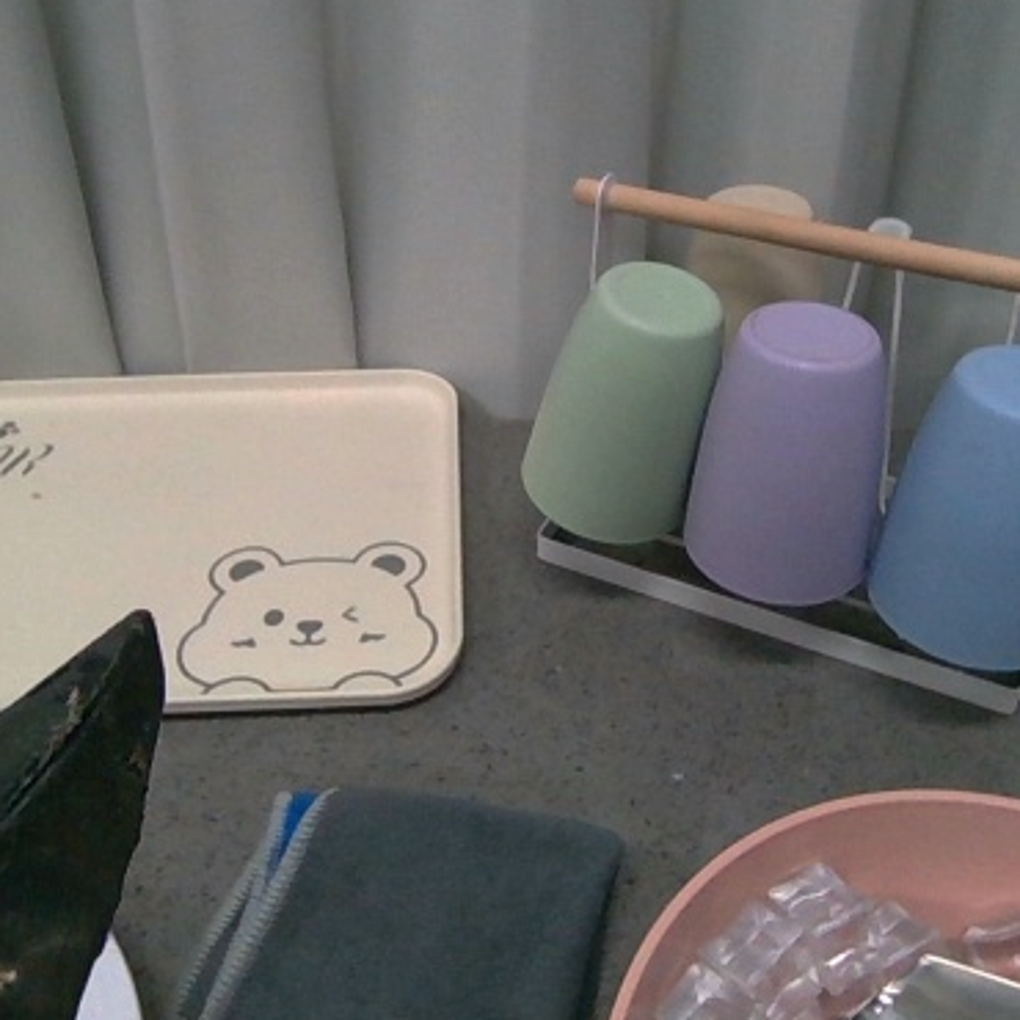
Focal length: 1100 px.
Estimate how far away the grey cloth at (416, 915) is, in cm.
37.6
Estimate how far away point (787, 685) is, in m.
0.480
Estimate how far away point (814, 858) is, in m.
0.340
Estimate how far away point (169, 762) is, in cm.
44.4
